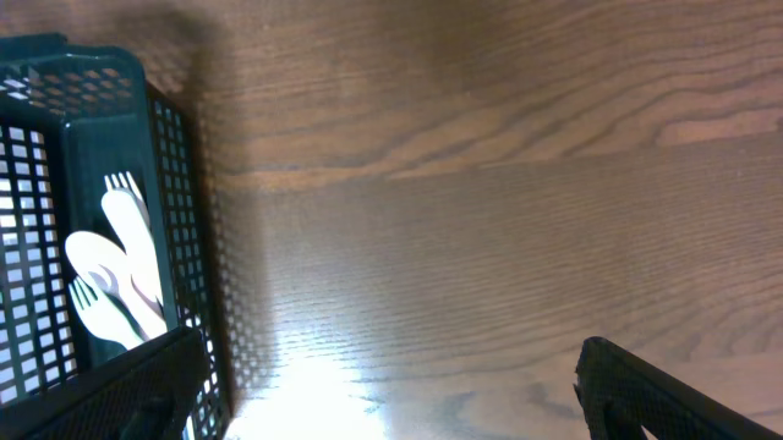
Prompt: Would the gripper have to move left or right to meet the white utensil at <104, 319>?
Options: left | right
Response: left

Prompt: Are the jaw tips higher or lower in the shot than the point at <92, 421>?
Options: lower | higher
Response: higher

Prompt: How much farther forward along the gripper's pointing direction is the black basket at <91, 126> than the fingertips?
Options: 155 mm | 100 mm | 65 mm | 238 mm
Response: 238 mm

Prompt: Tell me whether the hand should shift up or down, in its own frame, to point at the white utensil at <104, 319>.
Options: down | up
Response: down

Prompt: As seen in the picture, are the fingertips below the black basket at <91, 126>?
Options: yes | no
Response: yes

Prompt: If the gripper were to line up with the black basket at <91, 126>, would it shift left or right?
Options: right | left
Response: left

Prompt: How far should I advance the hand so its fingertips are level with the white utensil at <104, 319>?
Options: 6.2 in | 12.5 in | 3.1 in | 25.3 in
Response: 6.2 in

